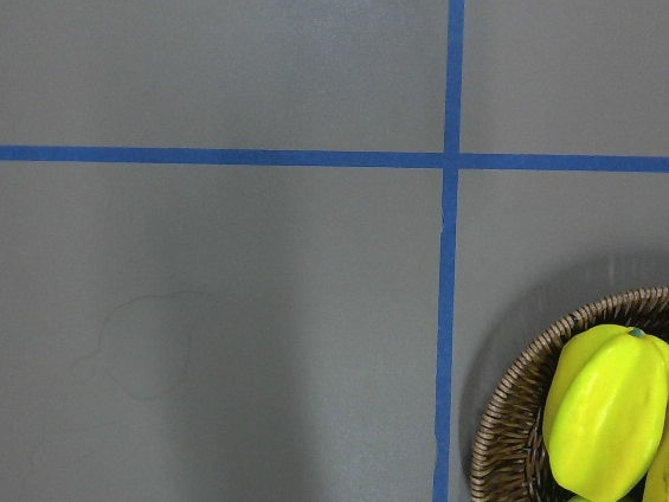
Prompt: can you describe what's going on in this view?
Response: it's a view of a plain grey surface with strips of blue tape crossing each other. in the lower right corner there's a brown wicker basket, partly cut off, holding bright yellow fruit-like items. the rest of the surface is mostly empty apart from a faint curved line on the left.

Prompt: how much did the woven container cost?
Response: i can't tell its price from a photo.

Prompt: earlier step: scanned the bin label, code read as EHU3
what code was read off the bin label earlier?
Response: it was EHU3

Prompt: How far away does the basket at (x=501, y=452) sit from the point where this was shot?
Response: 32.9 centimetres

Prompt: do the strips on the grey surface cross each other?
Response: yes, they cross toward the upper right.

